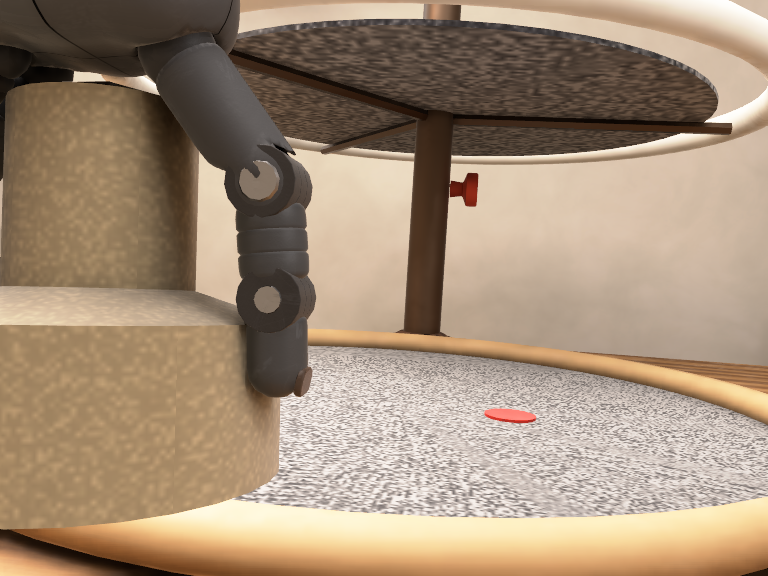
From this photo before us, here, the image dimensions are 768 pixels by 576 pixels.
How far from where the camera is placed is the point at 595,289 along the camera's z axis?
99.21 inches

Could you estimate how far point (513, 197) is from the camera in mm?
2549

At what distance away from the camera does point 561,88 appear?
114.4 centimetres

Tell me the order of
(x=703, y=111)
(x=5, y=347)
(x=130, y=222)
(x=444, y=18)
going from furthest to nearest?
(x=444, y=18)
(x=703, y=111)
(x=130, y=222)
(x=5, y=347)

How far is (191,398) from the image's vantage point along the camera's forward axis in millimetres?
186

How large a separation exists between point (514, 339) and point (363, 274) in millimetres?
621

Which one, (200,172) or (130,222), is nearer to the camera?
(130,222)

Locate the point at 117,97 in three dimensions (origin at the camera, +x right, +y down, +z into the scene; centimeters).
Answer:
(-7.9, -5.7, 20.4)

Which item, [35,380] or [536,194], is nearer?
[35,380]

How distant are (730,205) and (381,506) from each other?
239.0 centimetres

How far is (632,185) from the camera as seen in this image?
2492 millimetres

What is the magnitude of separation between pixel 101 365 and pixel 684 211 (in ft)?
8.490

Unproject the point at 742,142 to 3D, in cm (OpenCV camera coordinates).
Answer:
(127.5, -51.8, 243.7)

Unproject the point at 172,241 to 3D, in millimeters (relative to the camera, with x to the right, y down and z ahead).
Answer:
(-67, -15, 216)

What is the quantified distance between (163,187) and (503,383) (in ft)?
2.659

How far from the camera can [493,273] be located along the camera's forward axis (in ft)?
8.423

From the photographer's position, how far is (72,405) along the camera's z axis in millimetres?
171

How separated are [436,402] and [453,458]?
0.230 meters

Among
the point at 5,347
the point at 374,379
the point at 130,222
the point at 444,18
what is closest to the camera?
the point at 5,347

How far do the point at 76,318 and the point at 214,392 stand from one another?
41 millimetres

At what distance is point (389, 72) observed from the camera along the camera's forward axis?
1111 millimetres

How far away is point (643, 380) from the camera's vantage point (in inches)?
40.61

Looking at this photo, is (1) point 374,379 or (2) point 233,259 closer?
(1) point 374,379
